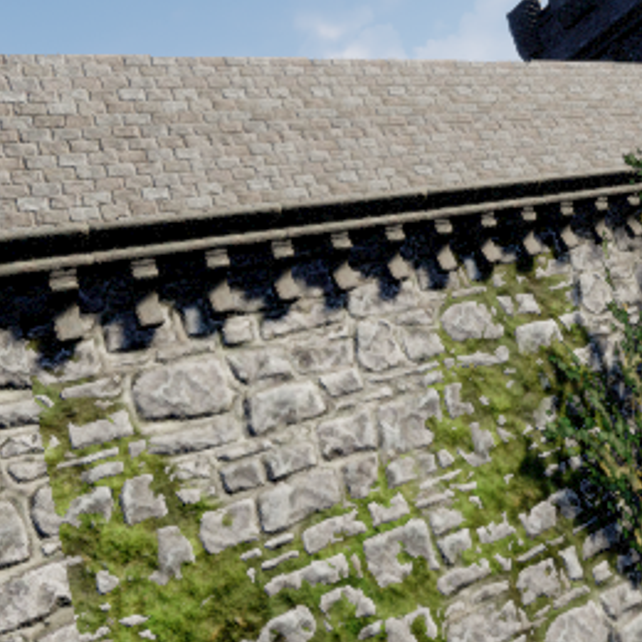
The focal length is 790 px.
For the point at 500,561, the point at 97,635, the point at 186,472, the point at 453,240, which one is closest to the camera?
the point at 97,635

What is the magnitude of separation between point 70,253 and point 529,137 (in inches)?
335

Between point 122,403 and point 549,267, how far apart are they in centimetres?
796

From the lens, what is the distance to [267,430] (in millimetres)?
11166

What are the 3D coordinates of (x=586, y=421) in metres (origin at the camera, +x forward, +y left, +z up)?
(13.17, -4.49, -1.65)

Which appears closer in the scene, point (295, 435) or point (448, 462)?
point (295, 435)

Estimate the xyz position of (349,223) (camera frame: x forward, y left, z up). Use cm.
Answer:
(1209, -46, 153)

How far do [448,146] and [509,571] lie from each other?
22.6 ft

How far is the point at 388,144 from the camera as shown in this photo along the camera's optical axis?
1276 centimetres

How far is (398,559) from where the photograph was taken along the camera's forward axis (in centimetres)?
1151

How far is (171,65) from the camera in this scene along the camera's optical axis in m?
11.4

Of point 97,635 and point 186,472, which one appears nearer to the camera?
point 97,635

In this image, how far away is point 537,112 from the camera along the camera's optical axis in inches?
574

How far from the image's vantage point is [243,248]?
11364 mm

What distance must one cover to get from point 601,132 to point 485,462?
288 inches

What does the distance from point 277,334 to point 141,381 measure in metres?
2.01

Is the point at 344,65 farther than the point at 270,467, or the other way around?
the point at 344,65

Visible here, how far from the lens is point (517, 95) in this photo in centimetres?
1446

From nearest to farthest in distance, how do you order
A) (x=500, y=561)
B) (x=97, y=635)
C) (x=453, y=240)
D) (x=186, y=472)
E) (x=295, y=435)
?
(x=97, y=635) < (x=186, y=472) < (x=295, y=435) < (x=500, y=561) < (x=453, y=240)

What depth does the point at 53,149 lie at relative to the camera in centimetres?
1035

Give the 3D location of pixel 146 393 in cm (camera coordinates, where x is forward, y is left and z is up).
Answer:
(1061, 217, -86)

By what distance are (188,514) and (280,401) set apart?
6.19 feet

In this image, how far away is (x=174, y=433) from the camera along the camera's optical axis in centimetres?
1062
